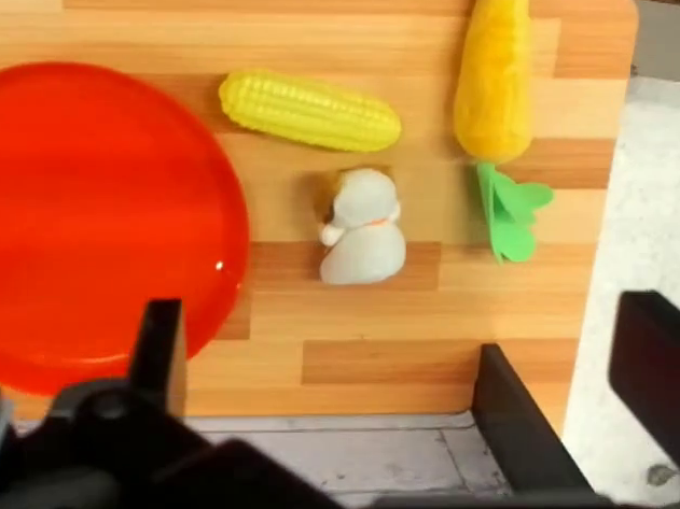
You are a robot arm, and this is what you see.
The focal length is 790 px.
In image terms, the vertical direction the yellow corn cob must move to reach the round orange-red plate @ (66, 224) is down.
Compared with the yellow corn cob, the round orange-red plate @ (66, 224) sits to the left in the photo.
